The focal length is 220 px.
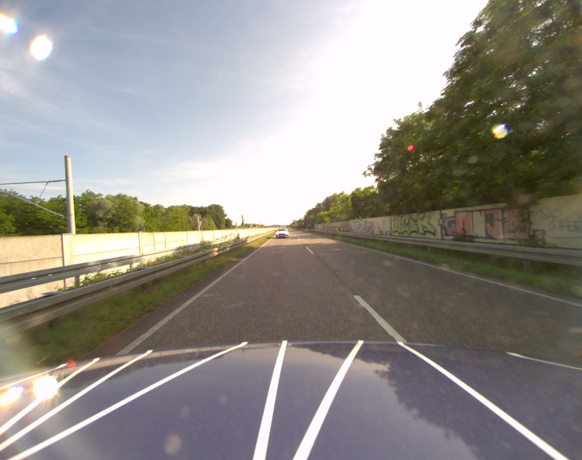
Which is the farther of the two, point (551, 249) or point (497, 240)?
point (497, 240)

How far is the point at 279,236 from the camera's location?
103ft

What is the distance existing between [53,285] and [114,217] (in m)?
66.8

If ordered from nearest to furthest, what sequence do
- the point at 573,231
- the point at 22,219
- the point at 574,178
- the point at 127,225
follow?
the point at 573,231 → the point at 574,178 → the point at 22,219 → the point at 127,225

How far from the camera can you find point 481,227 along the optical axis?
10048 mm

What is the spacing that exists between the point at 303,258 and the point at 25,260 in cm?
1188

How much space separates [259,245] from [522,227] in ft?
55.0

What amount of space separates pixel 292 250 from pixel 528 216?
11.8m

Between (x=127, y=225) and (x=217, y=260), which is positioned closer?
(x=217, y=260)

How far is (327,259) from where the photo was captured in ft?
37.9

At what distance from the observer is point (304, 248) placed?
1766 cm

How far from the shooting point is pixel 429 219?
1364cm

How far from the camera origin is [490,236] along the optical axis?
9.64 metres

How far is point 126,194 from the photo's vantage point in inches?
2548

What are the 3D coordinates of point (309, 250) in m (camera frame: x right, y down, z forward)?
(1.32, 1.48, 16.45)

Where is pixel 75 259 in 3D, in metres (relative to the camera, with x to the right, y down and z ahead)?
(-10.15, 1.37, 10.33)

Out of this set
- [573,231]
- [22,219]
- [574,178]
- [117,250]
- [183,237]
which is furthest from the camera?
[22,219]

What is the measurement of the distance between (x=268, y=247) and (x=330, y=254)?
603 cm

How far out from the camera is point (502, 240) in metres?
9.12

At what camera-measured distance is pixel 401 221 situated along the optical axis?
16.9 m

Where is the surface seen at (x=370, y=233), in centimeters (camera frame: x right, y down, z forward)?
(814, 38, 2345)

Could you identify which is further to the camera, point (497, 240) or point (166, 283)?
point (497, 240)

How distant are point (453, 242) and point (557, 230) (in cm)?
442
